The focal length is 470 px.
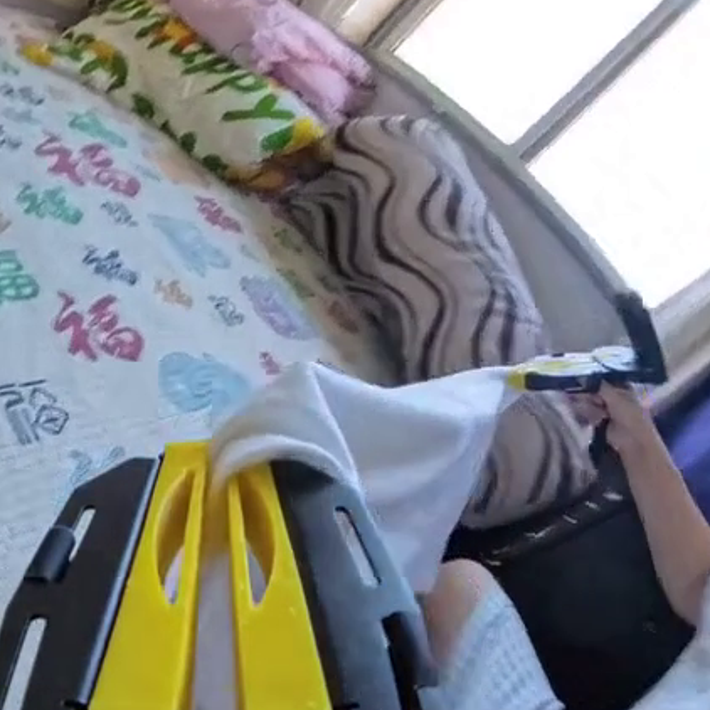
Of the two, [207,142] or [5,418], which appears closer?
[5,418]

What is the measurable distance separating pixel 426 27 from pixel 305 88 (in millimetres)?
794

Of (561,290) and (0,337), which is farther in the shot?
(561,290)

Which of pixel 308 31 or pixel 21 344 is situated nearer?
pixel 21 344

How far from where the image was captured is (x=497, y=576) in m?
0.846

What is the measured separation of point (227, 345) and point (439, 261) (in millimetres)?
549

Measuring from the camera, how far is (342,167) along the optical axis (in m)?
1.203

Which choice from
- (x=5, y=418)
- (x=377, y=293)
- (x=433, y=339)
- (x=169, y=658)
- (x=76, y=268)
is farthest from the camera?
(x=377, y=293)

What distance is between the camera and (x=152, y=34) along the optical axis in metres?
1.203

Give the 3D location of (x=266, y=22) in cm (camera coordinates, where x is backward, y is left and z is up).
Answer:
(-121.1, 18.8, 97.7)

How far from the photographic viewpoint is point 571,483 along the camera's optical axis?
0.922 m

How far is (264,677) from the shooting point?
58 mm

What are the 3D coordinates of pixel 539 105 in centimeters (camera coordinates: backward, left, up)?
(-156.6, -69.0, 88.2)

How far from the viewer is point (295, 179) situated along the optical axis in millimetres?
1393

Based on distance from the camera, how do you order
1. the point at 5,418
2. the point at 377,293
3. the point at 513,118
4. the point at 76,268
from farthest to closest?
the point at 513,118
the point at 377,293
the point at 76,268
the point at 5,418

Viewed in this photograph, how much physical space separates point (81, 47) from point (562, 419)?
1.579 m

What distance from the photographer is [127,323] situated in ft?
1.836

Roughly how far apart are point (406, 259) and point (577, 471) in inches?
22.49

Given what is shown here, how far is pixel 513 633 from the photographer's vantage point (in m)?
0.601

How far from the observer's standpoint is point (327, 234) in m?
1.319

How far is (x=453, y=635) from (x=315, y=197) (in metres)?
1.158

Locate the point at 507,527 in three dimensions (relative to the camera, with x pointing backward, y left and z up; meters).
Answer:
(-0.902, -0.317, -0.326)

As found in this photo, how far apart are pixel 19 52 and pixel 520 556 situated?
66.42 inches
